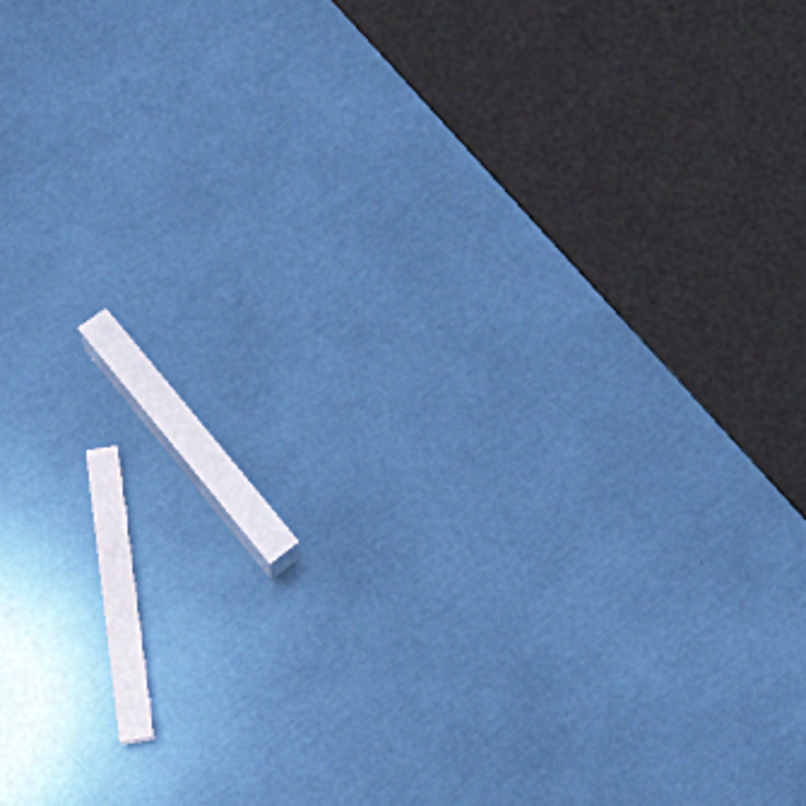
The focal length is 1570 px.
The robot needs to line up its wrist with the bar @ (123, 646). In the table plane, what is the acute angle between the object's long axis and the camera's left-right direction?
79 degrees
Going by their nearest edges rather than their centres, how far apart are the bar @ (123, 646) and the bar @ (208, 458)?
1.3 cm
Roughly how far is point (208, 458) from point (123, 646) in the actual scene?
6.4 cm
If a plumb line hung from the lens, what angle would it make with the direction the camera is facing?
22 degrees
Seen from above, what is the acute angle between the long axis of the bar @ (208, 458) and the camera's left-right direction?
50 degrees
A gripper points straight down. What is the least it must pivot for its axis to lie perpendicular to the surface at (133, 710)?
0 degrees
